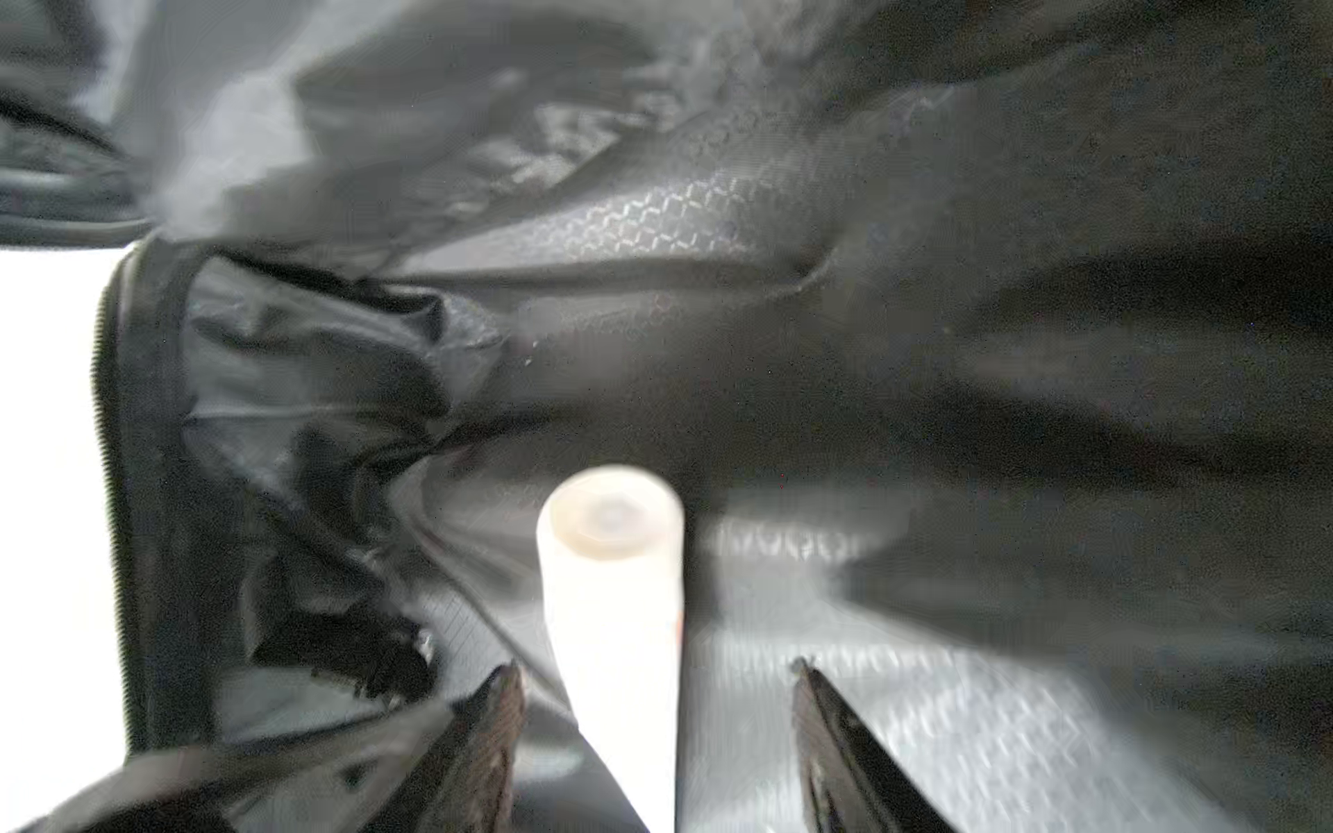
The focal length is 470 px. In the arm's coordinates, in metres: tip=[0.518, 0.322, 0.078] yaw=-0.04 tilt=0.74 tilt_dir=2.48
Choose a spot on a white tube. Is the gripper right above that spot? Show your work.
White tube: pixel (613, 516)
Going straight down, the gripper lands at: (736, 608)
Error right in the image ≈ -0.012 m
Error up in the image ≈ 0.031 m
Image right, in the arm's axes = (cos(yaw), sin(yaw)) = (cos(-0.04), sin(-0.04)) = (0.999, -0.040)
Image up, in the arm's axes = (-sin(yaw), cos(yaw)) = (0.040, 0.999)
Move = error right · image right + error up · image up = -0.012 · (0.999, -0.040) + 0.031 · (0.040, 0.999) = (-0.011, 0.031) m
New position = tip + move = (0.518, 0.322) + (-0.011, 0.031) = (0.507, 0.353) m
Length of the move = √((-0.011)² + 0.031²) = 0.033 m
Lined up (within 0.02 m)? 0.033 ≥ 0.02, so no
